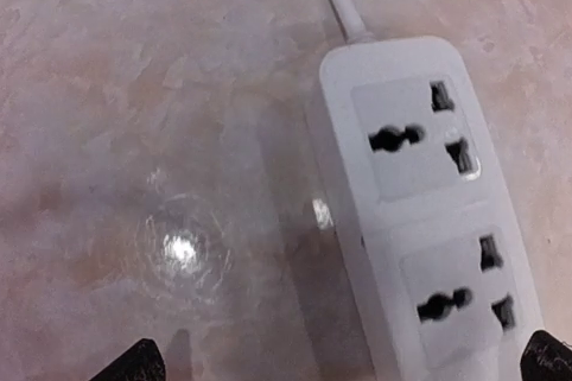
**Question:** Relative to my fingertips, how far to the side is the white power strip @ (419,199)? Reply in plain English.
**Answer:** Relative to the jaws, the side-to-side position of the white power strip @ (419,199) is 0.9in right.

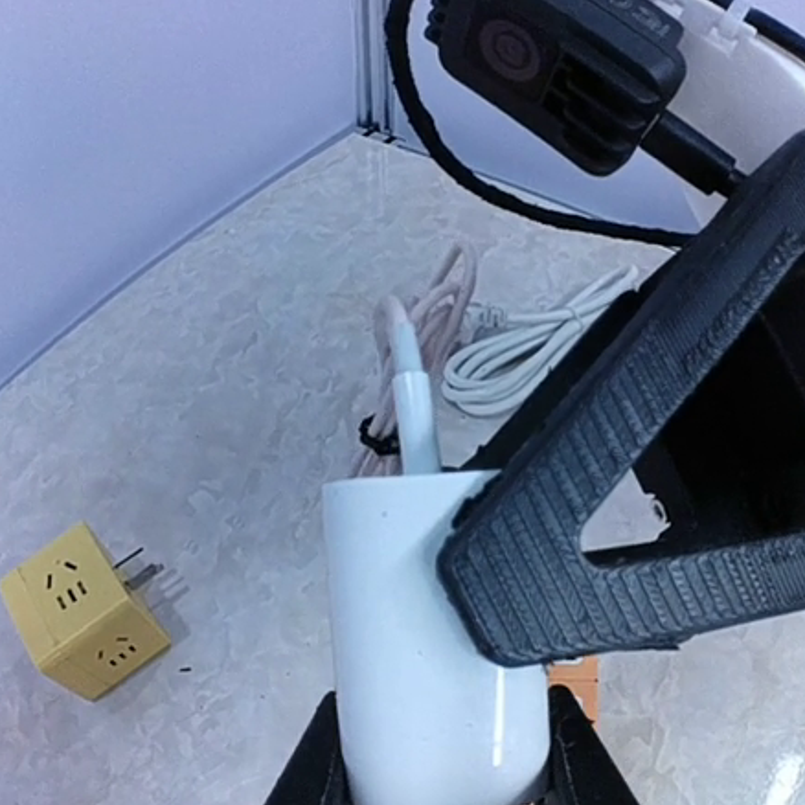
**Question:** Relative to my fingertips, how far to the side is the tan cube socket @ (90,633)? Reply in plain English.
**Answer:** Relative to the jaws, the side-to-side position of the tan cube socket @ (90,633) is 6.2in left.

